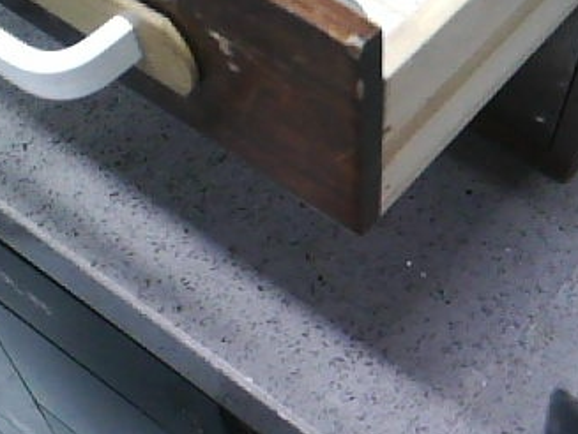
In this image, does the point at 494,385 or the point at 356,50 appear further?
the point at 494,385

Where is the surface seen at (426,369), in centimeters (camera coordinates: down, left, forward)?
(6.2, -5.6, 34.6)

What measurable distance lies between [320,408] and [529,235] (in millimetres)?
127

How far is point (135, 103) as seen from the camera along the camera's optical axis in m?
0.44

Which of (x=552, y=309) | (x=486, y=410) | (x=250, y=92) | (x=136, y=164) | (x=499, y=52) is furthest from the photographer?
(x=136, y=164)

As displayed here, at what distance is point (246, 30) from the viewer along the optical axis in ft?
0.72

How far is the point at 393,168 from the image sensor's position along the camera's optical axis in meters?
0.25

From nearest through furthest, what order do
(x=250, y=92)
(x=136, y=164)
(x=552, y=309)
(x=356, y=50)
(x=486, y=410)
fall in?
(x=356, y=50) → (x=250, y=92) → (x=486, y=410) → (x=552, y=309) → (x=136, y=164)

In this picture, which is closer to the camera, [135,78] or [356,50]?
[356,50]

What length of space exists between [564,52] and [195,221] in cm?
17.5

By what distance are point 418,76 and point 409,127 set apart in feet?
0.06

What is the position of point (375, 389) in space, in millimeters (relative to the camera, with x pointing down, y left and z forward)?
(69, -34, 341)

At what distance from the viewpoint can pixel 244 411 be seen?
1.183 feet

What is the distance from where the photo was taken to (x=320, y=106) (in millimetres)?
219

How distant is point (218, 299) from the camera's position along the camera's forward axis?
37.0cm

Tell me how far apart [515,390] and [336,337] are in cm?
7.5

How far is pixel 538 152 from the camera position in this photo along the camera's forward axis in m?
0.40

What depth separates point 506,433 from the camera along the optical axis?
328mm

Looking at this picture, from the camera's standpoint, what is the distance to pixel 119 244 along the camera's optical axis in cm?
38.8

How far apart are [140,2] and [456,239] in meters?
0.19

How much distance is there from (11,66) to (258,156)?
0.07 m

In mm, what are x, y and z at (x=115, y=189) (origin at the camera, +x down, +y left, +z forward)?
(-12, 78, 406)

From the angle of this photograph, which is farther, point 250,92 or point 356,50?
point 250,92
